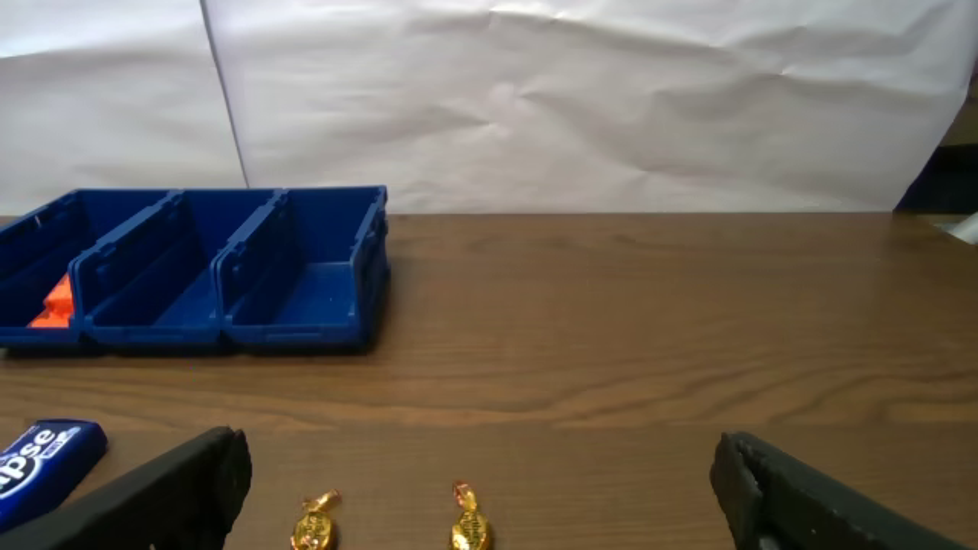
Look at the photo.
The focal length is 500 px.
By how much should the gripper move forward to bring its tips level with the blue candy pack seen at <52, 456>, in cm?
It's 11.7 cm.
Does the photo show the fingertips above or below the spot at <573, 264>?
In the photo, the fingertips are below the spot at <573, 264>.
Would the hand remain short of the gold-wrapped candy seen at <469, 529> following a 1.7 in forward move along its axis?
yes
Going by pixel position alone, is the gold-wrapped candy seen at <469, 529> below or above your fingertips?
In the photo, the gold-wrapped candy seen at <469, 529> is below the fingertips.
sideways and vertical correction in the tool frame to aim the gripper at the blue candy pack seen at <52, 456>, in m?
It's 0.240 m to the left and 0.141 m down.
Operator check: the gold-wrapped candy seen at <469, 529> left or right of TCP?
Confirmed: left.
